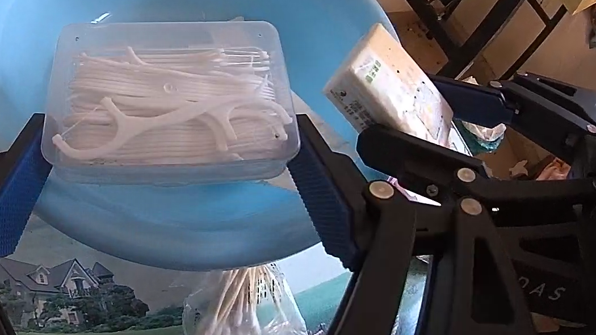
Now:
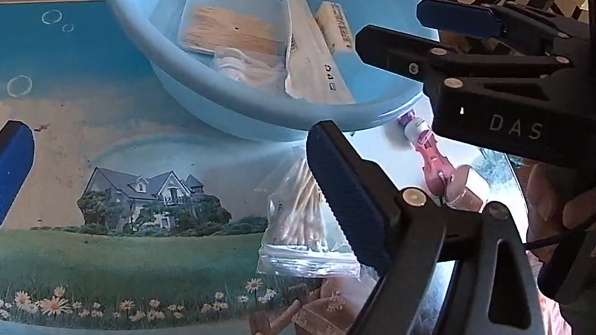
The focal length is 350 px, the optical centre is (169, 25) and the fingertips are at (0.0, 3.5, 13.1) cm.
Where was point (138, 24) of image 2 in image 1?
out of view
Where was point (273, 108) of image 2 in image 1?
[140, 245]
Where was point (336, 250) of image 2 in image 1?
out of view
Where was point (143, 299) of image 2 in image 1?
out of view
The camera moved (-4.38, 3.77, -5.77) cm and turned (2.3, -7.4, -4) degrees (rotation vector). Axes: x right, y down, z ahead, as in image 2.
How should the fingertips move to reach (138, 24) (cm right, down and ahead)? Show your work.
Match in image 1: out of view, so can't triangulate
Estimated depth ≈ 17.6 cm
Right of the camera = (x - centre x) × depth / focal length = (138 - 169) × 17.6 / 350 = -1.6 cm
Down from the camera = (y - centre y) × depth / focal length = (24 - 25) × 17.6 / 350 = -0.1 cm
From the fingertips = (right, down, depth) - fingertips = (-1.6, -0.1, 17.6) - (0.0, 3.5, 13.1) = (-1.6, -3.6, 4.5) cm
Is that point where the fingertips would close? no
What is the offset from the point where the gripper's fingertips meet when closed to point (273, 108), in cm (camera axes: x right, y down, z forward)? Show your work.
Match in image 1: (140, 245)
Lens distortion: too large to triangulate
Estimated depth ≈ 14.8 cm
Right of the camera ≈ 4.6 cm
Down from the camera ≈ 3.7 cm
From the fingertips = (right, down, depth) - fingertips = (4.6, 3.7, 14.8) - (0.0, 3.5, 13.1) = (4.6, 0.2, 1.7) cm
Is that point where the fingertips would close? no
